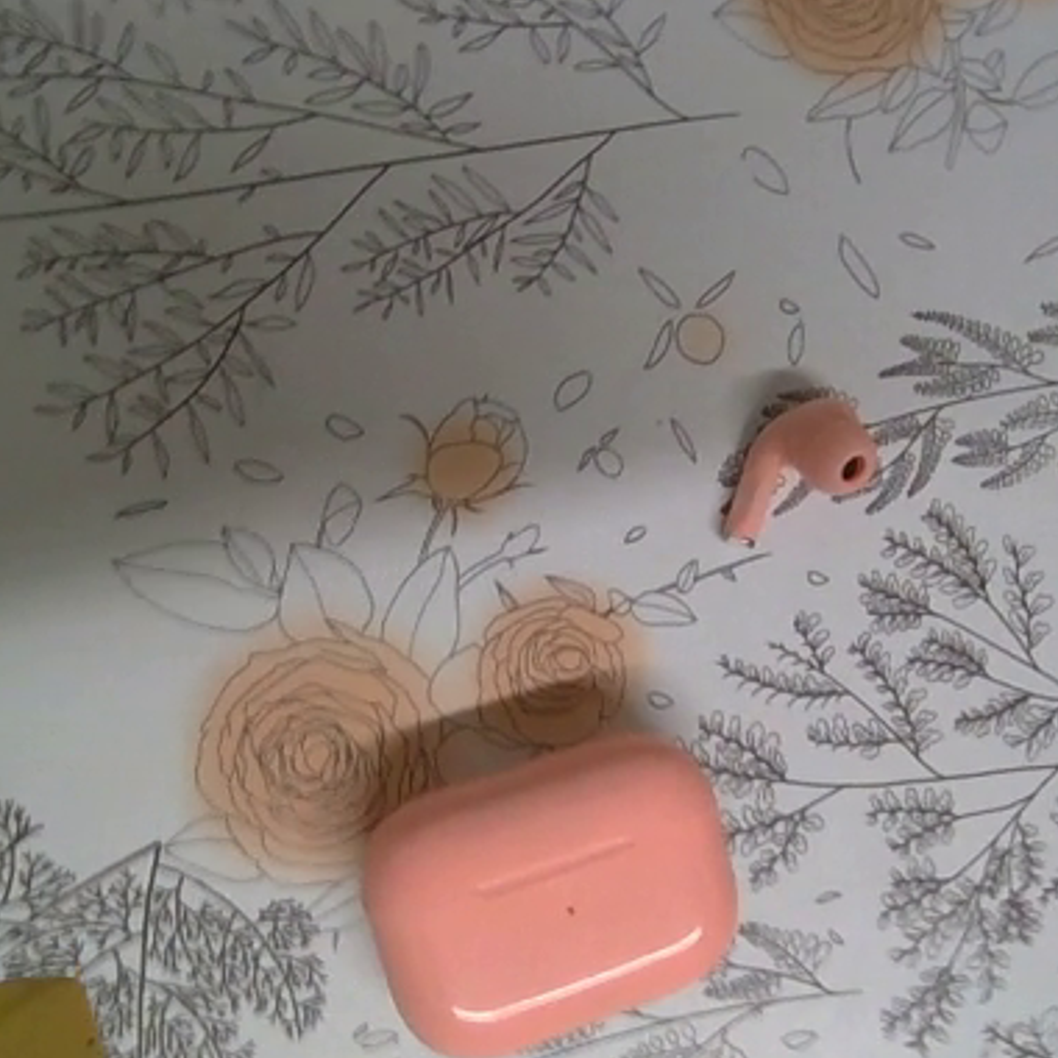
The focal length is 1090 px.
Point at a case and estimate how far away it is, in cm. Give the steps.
Location: (547, 897)
Edge pixels: (380, 953), (724, 841)
Apparent size = √((724 − 380)² + (953 − 841)²) = 362 px
Physical size ≈ 5.8 cm
Depth = focal length × physical size / apparent size = 1090 × 5.8 / 362 = 17.5 cm
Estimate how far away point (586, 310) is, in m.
0.19
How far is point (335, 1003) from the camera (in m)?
0.18
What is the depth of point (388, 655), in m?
0.18
